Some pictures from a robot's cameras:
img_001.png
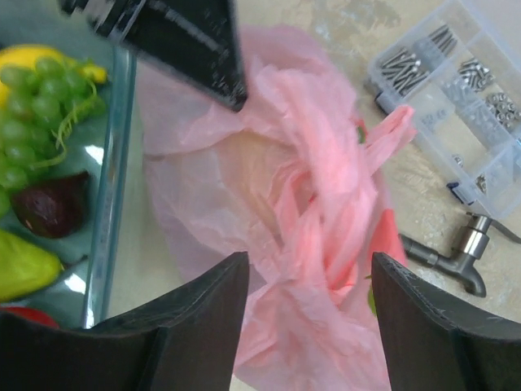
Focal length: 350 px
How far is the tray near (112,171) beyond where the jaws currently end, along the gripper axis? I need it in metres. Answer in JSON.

{"result_m": 0.104}

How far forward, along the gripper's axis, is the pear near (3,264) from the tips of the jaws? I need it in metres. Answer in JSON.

{"result_m": 0.065}

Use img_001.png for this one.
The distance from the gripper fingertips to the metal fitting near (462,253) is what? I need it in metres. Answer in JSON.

{"result_m": 0.248}

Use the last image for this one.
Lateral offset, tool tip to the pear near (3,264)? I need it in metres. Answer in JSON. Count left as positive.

{"left_m": 0.233}

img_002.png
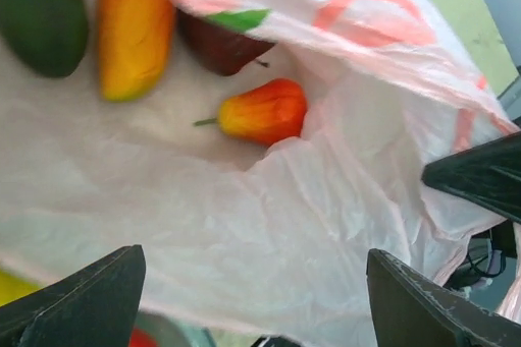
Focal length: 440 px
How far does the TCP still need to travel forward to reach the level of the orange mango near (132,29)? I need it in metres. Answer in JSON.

{"result_m": 0.207}

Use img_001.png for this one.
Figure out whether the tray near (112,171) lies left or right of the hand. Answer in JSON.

{"result": "left"}

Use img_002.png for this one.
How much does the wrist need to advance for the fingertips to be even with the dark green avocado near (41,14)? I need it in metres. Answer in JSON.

{"result_m": 0.181}

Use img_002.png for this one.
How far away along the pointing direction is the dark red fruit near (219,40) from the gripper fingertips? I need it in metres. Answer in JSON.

{"result_m": 0.223}

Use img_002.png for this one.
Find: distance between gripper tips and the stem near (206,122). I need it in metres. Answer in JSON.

{"result_m": 0.245}

